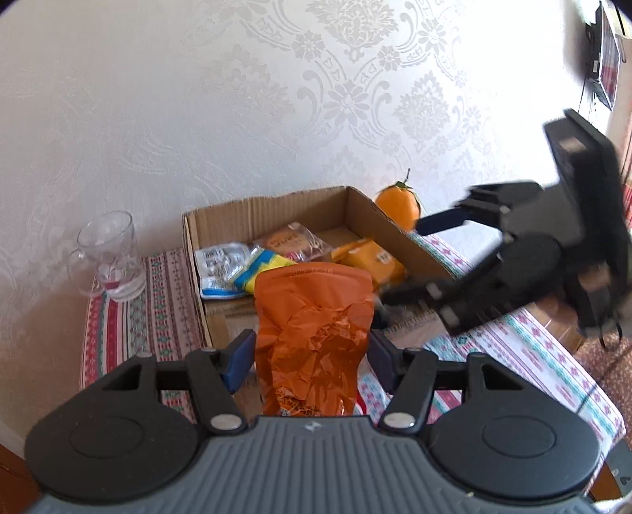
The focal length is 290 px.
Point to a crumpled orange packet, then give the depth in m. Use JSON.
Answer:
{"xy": [312, 336], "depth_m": 0.141}

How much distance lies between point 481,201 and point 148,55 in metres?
0.385

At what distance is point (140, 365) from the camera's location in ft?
0.258

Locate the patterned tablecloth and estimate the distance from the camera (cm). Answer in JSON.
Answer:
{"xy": [533, 356], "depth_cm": 28.1}

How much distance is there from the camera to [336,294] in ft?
0.524

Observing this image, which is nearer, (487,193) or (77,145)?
(487,193)

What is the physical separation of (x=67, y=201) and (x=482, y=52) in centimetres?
80.2

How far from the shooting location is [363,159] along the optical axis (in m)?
0.468

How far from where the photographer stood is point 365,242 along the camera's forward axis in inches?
14.01

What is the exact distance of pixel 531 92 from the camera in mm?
571

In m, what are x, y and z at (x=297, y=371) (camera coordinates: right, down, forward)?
(-0.007, 0.051, 0.134)

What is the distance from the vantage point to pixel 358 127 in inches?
16.84

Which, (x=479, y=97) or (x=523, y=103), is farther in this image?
(x=523, y=103)

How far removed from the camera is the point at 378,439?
2.12 inches

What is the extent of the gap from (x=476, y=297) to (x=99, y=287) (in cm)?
42.2

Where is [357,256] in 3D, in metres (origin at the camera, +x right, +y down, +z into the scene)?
(0.052, -0.010, 0.335)

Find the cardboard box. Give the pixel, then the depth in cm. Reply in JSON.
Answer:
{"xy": [269, 214], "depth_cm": 39.5}

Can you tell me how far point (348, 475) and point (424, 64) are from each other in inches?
22.26

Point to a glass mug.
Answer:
[107, 253]

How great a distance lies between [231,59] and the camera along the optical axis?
0.941ft

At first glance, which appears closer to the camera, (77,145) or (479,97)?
(77,145)
